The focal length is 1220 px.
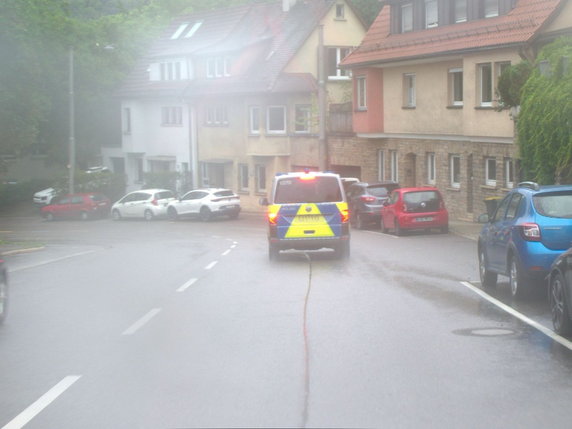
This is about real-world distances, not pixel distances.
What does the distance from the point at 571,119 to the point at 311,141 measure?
3007 centimetres

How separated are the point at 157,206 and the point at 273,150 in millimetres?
6819

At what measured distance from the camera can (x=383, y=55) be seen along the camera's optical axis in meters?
49.8

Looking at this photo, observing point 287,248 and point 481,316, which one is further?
point 287,248

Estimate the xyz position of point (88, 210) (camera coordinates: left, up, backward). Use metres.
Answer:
(10.39, 0.23, -64.39)

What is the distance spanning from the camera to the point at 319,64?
59.0 m

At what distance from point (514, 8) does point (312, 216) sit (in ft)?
53.8

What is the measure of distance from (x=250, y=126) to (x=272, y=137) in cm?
301

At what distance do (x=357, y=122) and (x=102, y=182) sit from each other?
1916 centimetres

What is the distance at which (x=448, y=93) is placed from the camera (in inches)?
1756

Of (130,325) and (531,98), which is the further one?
(531,98)

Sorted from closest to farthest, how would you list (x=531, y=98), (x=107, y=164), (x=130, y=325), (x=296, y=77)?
(x=130, y=325) → (x=531, y=98) → (x=296, y=77) → (x=107, y=164)

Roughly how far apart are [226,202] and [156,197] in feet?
18.5

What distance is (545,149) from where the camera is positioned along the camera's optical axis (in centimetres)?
3145

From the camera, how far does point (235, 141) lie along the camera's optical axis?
205 ft

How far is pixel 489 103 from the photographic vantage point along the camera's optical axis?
40.3 meters

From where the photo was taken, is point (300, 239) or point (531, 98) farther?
point (531, 98)

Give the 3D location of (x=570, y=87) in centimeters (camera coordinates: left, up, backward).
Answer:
(-661, 293, -2854)

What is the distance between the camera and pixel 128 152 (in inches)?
2898

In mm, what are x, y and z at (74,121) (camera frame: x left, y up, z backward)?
(13539, 5930, -78117)

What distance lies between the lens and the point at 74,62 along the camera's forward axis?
76285 millimetres

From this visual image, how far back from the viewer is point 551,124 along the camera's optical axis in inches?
1169

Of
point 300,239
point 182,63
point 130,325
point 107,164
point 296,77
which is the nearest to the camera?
point 130,325
